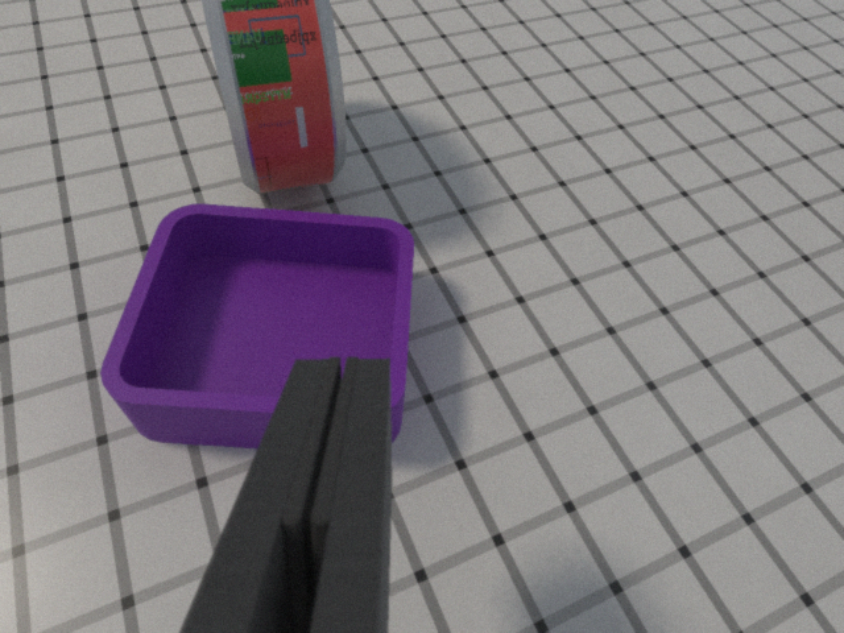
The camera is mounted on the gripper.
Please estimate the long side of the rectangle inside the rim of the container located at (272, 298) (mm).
~70 mm.

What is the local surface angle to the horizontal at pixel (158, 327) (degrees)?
~90°.

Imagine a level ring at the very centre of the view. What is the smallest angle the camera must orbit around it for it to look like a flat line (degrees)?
~55°.

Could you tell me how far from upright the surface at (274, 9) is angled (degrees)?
~49°.

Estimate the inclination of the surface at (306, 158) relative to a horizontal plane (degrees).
~78°.

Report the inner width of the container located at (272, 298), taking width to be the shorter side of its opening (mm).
~62 mm.

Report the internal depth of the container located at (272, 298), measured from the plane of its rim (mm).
~20 mm.

